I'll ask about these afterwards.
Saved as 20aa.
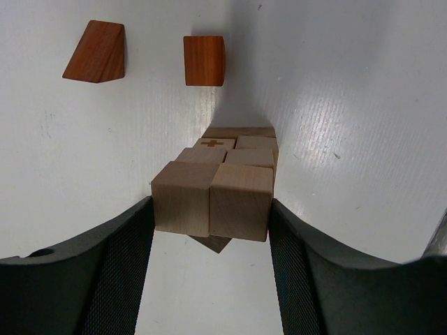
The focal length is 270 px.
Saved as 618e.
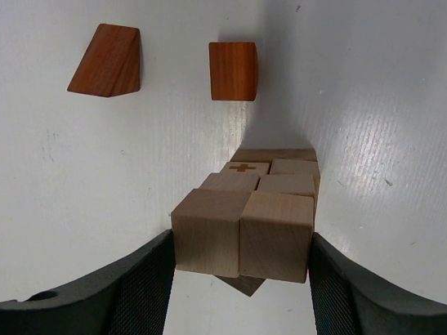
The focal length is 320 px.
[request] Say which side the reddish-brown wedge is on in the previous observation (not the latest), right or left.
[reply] Left
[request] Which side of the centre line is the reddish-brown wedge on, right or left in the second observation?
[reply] Left
